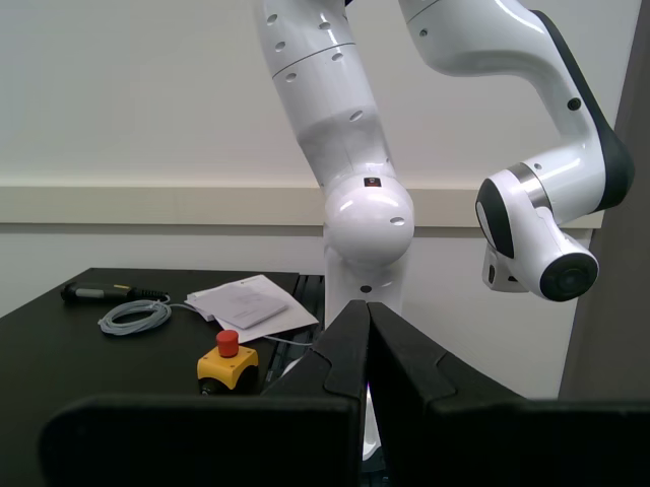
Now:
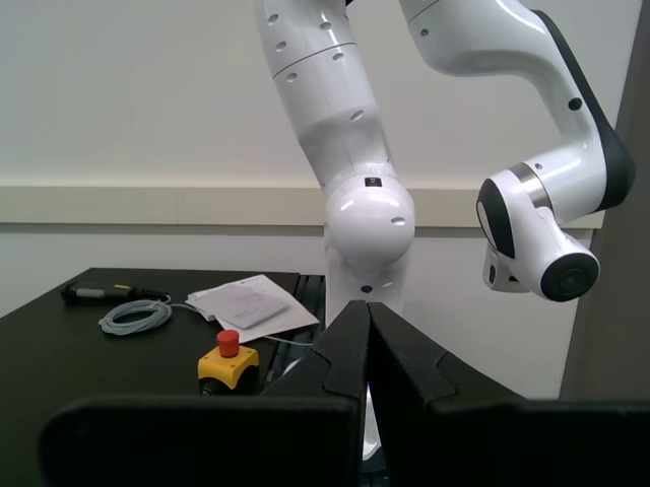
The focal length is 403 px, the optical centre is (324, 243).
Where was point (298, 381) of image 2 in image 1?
on the gripper
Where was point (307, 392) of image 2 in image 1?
on the gripper
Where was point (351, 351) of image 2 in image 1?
on the gripper
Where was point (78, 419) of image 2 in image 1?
on the gripper
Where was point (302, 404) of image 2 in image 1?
on the gripper
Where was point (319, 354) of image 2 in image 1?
on the gripper
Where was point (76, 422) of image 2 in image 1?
on the gripper
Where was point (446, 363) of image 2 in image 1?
on the gripper
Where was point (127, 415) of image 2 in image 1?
on the gripper
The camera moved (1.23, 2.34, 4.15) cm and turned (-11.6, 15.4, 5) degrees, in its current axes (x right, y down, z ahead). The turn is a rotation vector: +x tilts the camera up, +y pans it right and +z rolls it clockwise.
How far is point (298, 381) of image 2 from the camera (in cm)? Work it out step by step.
Same point in image 1: it moves with the camera, so can't triangulate
Depth by eye ≈ 6.5 cm
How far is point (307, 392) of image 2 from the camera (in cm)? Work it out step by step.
Same point in image 1: it moves with the camera, so can't triangulate
Depth by eye ≈ 6.2 cm
